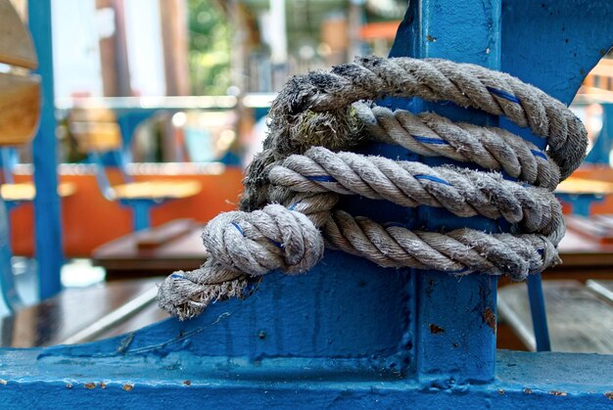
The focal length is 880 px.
### Estimate the distance between the camera and pixel (416,258).
1.71 meters

### Which one's further back, the blue chair seen at (110,145) or the wooden table seen at (151,257)?
The blue chair

### Is distance camera to pixel (531,155) smaller than 0.97 meters?
No

### At what distance from the camera does pixel (2,88) appear?
2.07 meters

### Pixel (349,276) is how far from the camera?
1.82 meters

